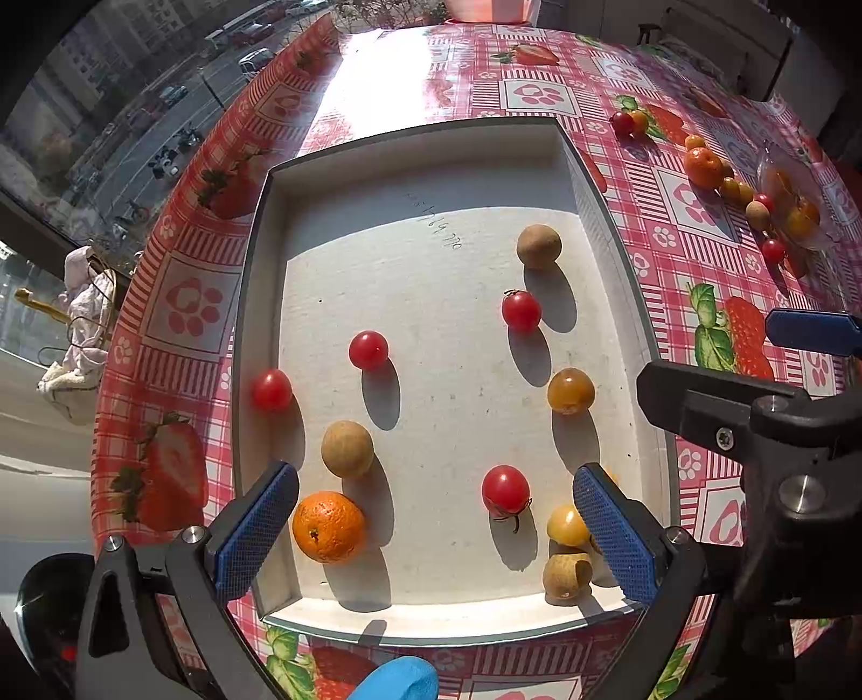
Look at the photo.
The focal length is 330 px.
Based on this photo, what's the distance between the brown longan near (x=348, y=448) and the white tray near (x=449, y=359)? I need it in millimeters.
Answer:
roughly 68 mm
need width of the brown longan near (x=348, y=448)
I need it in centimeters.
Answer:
roughly 2.6 cm
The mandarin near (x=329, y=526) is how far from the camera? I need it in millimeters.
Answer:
roughly 132 mm
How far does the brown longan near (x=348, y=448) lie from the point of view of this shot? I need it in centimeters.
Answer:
roughly 14.5 cm
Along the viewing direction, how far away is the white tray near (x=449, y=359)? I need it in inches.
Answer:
roughly 6.7 in
